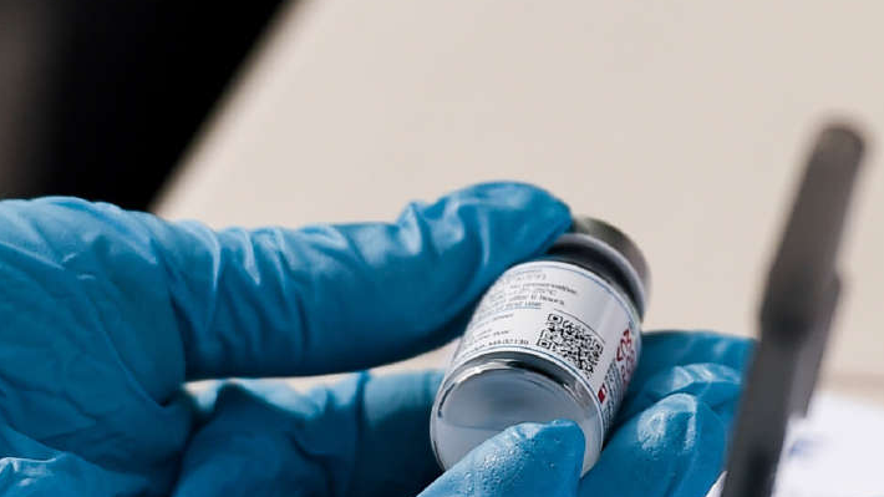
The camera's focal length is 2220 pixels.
the vial cap seen at (609, 254) longest visible dimension: 21mm
true length of the glass vial seen at (549, 345): 56mm
grip width for the glass vial seen at (549, 345): 33mm
